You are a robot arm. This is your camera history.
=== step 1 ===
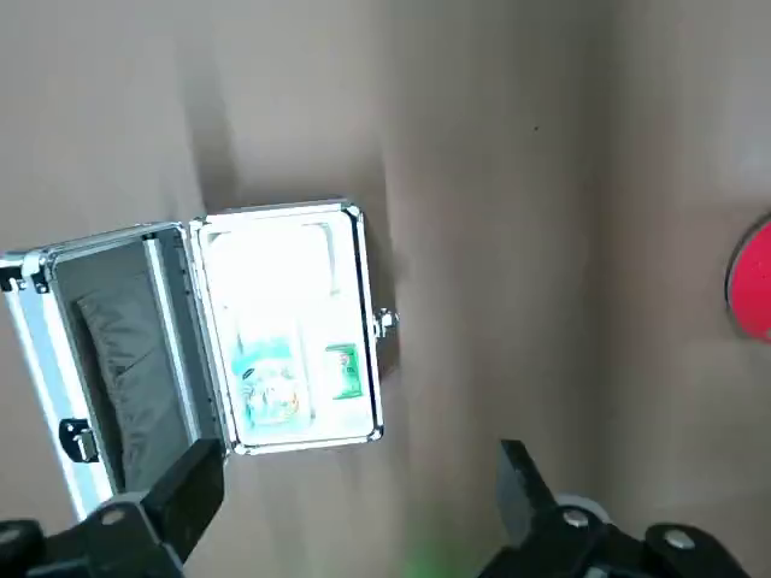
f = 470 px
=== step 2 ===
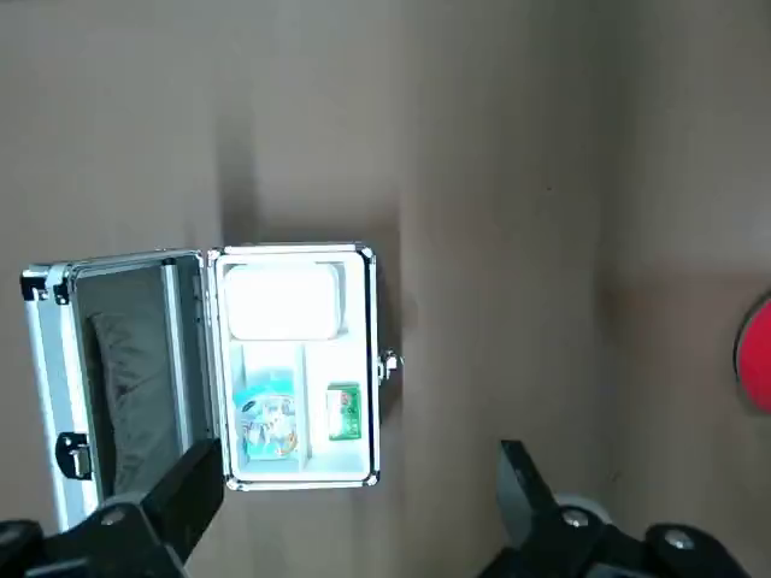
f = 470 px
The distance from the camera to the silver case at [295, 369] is 495 mm.
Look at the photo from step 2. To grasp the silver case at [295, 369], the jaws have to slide left.
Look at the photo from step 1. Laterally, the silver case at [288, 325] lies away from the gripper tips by 101 mm to the left.
